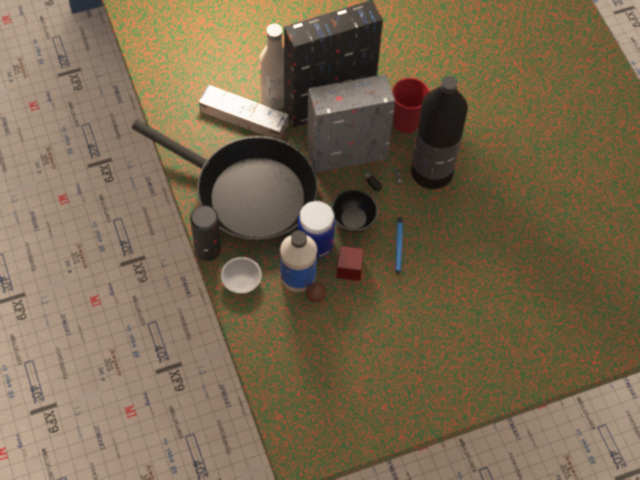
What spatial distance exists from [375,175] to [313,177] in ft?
0.45

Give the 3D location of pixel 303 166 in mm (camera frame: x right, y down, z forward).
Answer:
(-33, -149, 2555)

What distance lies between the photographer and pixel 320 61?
246.5 cm

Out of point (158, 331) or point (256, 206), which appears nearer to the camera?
point (256, 206)

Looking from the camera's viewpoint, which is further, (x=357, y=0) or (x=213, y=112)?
(x=357, y=0)

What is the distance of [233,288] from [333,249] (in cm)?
21.6

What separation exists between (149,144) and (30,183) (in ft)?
1.19

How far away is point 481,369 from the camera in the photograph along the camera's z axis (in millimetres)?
2385

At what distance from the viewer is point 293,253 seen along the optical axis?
2347 mm

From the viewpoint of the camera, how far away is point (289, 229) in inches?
97.16

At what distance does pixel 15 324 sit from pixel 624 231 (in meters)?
1.72

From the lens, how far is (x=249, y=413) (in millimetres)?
3323

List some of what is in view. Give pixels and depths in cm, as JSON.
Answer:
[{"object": "box", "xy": [349, 122], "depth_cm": 244.9}, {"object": "bowl", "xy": [241, 275], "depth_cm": 246.3}]

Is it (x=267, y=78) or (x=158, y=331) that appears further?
(x=158, y=331)

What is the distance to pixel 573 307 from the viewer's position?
2452mm

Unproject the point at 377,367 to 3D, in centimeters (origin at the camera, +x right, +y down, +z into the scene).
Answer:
(10.9, 24.1, 238.2)

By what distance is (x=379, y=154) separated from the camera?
258.2 centimetres

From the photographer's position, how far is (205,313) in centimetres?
345.9
